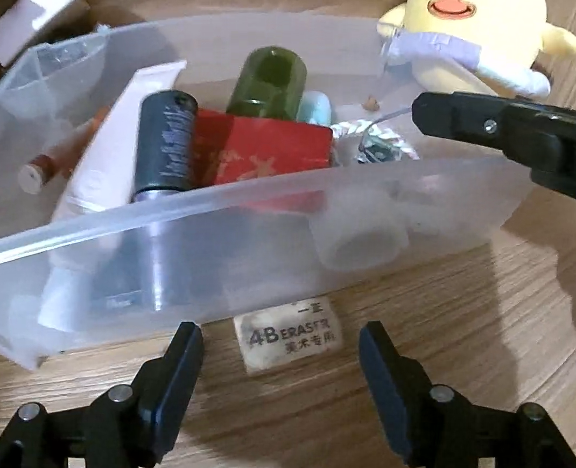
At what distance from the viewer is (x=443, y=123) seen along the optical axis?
0.116 meters

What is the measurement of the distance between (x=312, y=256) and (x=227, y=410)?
0.065 metres

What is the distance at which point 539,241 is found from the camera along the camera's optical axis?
0.186 metres

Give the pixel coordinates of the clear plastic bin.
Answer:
[153,242]

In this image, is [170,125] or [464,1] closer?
[170,125]

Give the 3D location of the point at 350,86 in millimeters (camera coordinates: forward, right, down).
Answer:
(240, 50, -116)

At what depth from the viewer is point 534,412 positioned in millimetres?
57

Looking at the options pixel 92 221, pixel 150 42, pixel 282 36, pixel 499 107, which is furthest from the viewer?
pixel 282 36

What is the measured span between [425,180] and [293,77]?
12.0cm

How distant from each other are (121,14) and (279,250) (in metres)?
0.278

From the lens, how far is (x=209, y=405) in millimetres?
109

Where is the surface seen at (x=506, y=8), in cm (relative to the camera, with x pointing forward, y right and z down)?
(18.5, 18.7, -19.4)

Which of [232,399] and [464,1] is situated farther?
[464,1]

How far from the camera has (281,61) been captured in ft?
0.583

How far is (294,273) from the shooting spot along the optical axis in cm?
11.9

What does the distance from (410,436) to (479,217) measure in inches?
4.51

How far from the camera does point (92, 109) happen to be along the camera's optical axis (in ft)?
0.587

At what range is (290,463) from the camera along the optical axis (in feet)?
0.323
